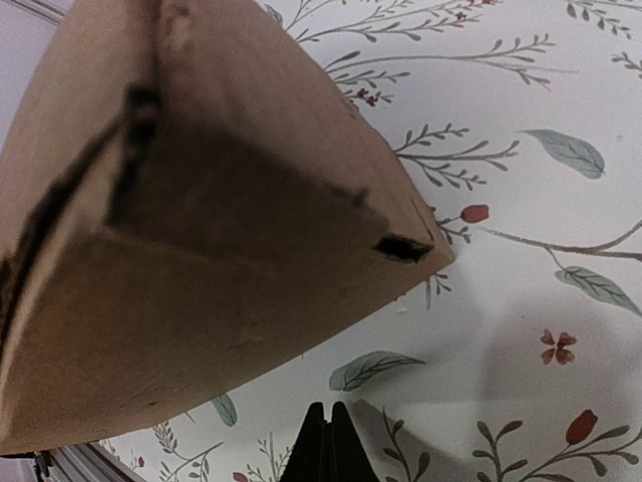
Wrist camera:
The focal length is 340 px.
<question>Pick the nearer of the point at (419, 35) and the point at (307, 47).
(A) the point at (419, 35)
(B) the point at (307, 47)</question>
<answer>(A)</answer>
<question>closest to cam between the point at (234, 467) and the point at (551, 453)?
(A) the point at (234, 467)
(B) the point at (551, 453)</question>
<answer>(B)</answer>
<question>How far does the point at (543, 466) lie from the point of view of this shot?
(A) 14.0 cm
(B) 6.8 cm</question>
<answer>(B)</answer>
<question>What's the z-distance of the point at (572, 169) from the camera?
(A) 7.8 cm
(B) 11.6 cm</question>
<answer>(A)</answer>
<question>Work out how far the point at (576, 385) is from the camera's viewpoint.
(A) 6.9 cm
(B) 9.8 cm
(C) 4.9 cm</question>
<answer>(A)</answer>
<question>Work out how far the point at (572, 169) is from the point at (576, 385).
(A) 10.9 cm
(B) 6.0 cm</question>
<answer>(B)</answer>
